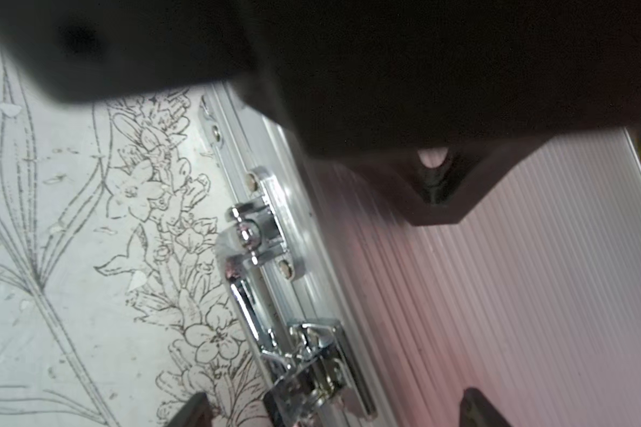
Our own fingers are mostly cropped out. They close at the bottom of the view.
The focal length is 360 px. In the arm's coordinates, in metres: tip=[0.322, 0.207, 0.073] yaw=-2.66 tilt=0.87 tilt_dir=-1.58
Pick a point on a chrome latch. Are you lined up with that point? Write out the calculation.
Chrome latch: pixel (310, 374)
Spot straight below the gripper: (261, 377)
Error right in the picture ≈ 0.002 m
Error up in the picture ≈ 0.006 m
Picture right, in the arm's axes = (cos(yaw), sin(yaw)) = (cos(-2.66), sin(-2.66)) = (-0.886, -0.463)
Picture up, in the arm's axes = (-sin(yaw), cos(yaw)) = (0.463, -0.886)
Move = error right × picture right + error up × picture up = 0.002 × (-0.886, -0.463) + 0.006 × (0.463, -0.886) = (0.001, -0.006) m
New position = tip + move = (0.322, 0.207) + (0.001, -0.006) = (0.323, 0.201) m
Distance to move = √(0.001² + (-0.006)²) = 0.006 m
Lined up (within 0.02 m)? 0.006 < 0.02, so yes
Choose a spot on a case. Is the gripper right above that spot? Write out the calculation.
Case: pixel (534, 302)
Spot straight below the gripper: (261, 377)
Error right in the picture ≈ 0.090 m
Error up in the picture ≈ 0.029 m
Picture right, in the arm's axes = (cos(yaw), sin(yaw)) = (cos(-2.66), sin(-2.66)) = (-0.886, -0.463)
Picture up, in the arm's axes = (-sin(yaw), cos(yaw)) = (0.463, -0.886)
Move = error right × picture right + error up × picture up = 0.090 × (-0.886, -0.463) + 0.029 × (0.463, -0.886) = (-0.066, -0.067) m
New position = tip + move = (0.322, 0.207) + (-0.066, -0.067) = (0.256, 0.140) m
Distance to move = √((-0.066)² + (-0.067)²) = 0.094 m
Lined up (within 0.02 m)? 0.094 ≥ 0.02, so no
